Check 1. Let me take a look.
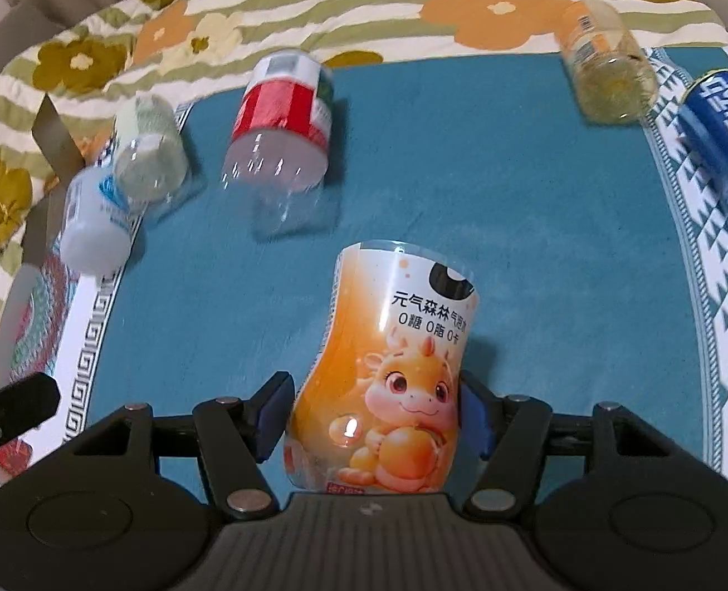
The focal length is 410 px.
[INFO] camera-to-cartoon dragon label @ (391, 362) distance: 11 cm
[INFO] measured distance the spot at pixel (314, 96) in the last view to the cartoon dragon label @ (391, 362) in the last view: 21 cm
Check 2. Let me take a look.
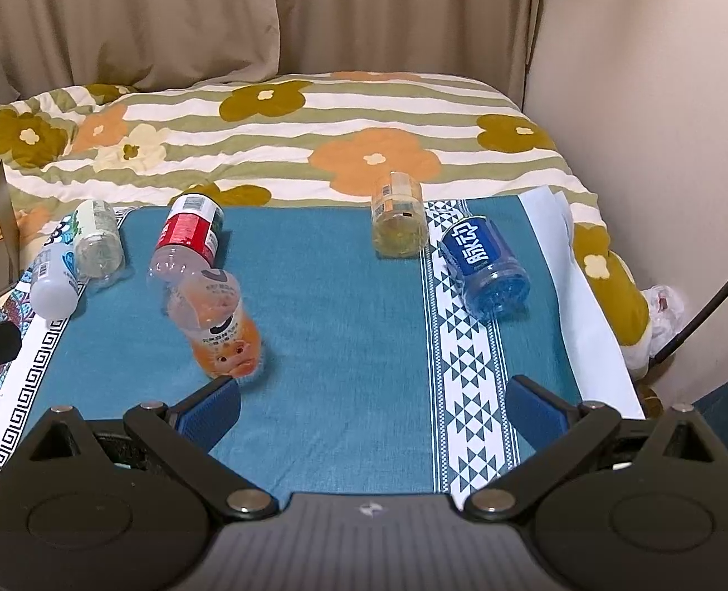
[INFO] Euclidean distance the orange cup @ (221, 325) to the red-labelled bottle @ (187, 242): 14 cm
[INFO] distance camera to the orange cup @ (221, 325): 29 cm
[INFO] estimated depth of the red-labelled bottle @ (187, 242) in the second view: 38 cm
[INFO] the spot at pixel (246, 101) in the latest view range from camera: 110 cm
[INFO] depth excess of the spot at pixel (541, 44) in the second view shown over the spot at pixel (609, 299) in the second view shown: 50 cm
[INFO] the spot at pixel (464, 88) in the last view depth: 121 cm
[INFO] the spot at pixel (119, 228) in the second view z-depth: 48 cm
